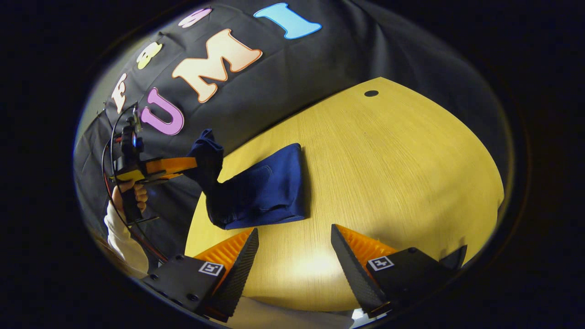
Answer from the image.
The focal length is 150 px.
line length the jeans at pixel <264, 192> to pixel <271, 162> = 11.6 cm.
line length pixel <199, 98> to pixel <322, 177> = 65.3 cm.
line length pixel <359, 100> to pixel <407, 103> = 17.7 cm.
